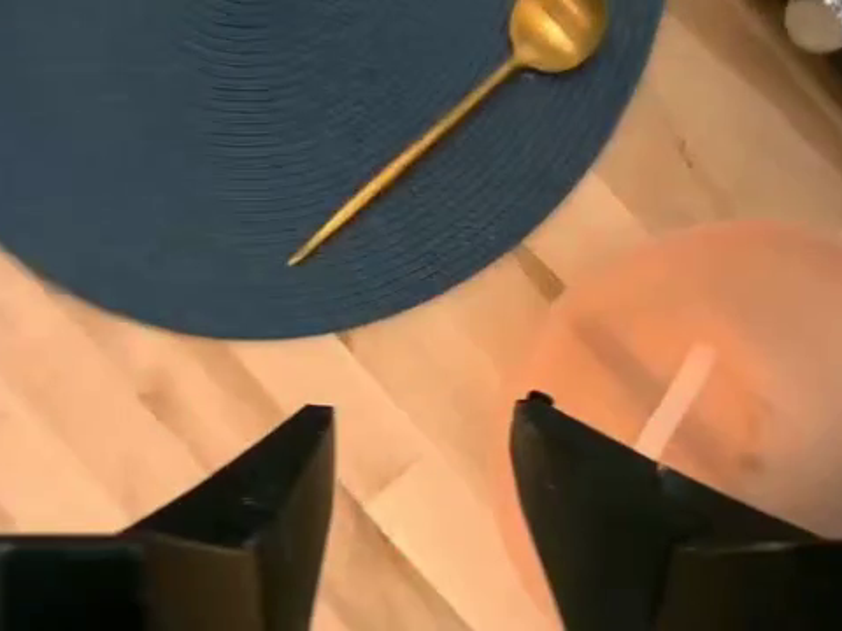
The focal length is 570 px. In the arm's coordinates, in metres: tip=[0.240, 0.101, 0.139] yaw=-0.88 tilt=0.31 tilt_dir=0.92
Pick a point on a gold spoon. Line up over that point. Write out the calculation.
Gold spoon: at (558, 27)
Going straight down, the gripper lands at: (424, 340)
Gap right in the image ≈ 0.058 m
Gap up in the image ≈ 0.138 m
Image right, in the arm's axes = (cos(yaw), sin(yaw)) = (cos(-0.88), sin(-0.88)) = (0.637, -0.771)
Image up, in the arm's axes = (-sin(yaw), cos(yaw)) = (0.771, 0.637)
Move = gap right × image right + gap up × image up = 0.058 × (0.637, -0.771) + 0.138 × (0.771, 0.637) = (0.143, 0.043) m
Goal = tip + move = (0.240, 0.101) + (0.143, 0.043) = (0.383, 0.144) m
Distance to move = √(0.143² + 0.043²) = 0.149 m
Lined up already (within 0.02 m)? 0.149 ≥ 0.02, so no
